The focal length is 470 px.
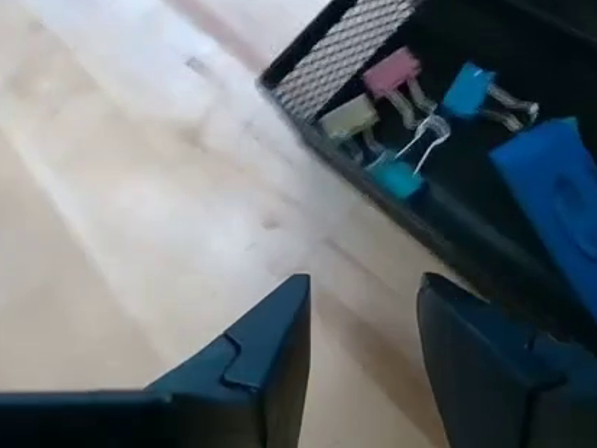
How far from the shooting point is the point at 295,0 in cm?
17.1

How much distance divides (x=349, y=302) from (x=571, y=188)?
64 mm

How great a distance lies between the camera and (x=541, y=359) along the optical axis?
0.218 feet

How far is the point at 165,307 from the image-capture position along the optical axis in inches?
6.00

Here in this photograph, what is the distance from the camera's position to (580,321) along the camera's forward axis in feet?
0.357

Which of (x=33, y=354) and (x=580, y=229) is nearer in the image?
(x=580, y=229)

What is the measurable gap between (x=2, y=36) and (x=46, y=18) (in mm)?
26

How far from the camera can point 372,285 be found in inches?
5.18

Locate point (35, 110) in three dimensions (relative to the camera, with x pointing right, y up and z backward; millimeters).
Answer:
(-109, 47, -201)

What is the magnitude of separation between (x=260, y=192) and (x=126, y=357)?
6.7 centimetres

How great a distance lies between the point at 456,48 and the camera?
0.138 metres

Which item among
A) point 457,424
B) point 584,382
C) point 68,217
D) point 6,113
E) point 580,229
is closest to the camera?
point 584,382

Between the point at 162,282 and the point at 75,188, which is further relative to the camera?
the point at 75,188

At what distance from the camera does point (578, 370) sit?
6.4 cm

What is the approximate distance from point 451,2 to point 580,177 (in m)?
0.067

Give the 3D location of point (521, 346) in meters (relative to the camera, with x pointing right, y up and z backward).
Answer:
(0.034, -0.019, -0.071)

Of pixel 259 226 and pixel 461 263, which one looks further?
pixel 259 226

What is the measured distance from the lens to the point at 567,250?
4.22 inches

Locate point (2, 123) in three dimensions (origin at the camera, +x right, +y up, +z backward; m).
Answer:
(-0.126, 0.043, -0.206)

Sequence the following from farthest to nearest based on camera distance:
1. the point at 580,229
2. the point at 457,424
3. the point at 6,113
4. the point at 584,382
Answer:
1. the point at 6,113
2. the point at 580,229
3. the point at 457,424
4. the point at 584,382

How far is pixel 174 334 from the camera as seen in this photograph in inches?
5.85

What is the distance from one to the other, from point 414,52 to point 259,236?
0.074 m

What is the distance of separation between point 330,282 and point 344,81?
61 millimetres
